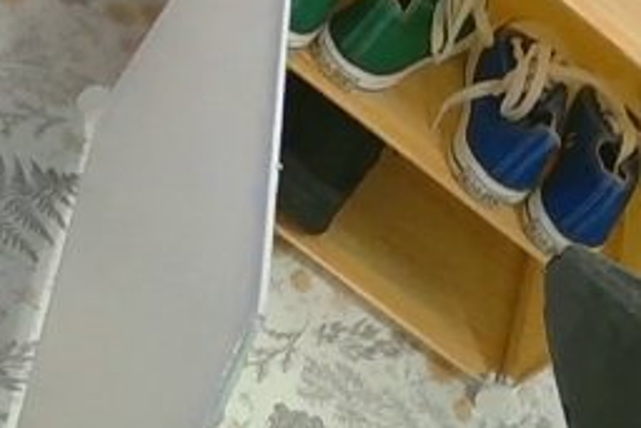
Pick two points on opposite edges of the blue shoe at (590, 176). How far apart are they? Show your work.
Actual span ≈ 5.8 cm
Endpoints: (558, 162), (633, 196)
Span in pixels = sqrt((633 - 558)^2 + (196 - 162)^2) = 82 px
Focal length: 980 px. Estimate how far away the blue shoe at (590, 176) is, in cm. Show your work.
Depth = focal length * actual span / span in pixels = 980 * 5.8 / 82 = 69.3 cm
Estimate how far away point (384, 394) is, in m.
0.765
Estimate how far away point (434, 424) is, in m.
0.775
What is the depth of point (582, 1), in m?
0.614
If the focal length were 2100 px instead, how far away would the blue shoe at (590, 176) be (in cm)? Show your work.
Depth = focal length * actual span / span in pixels = 2100 * 5.8 / 82 = 148.5 cm
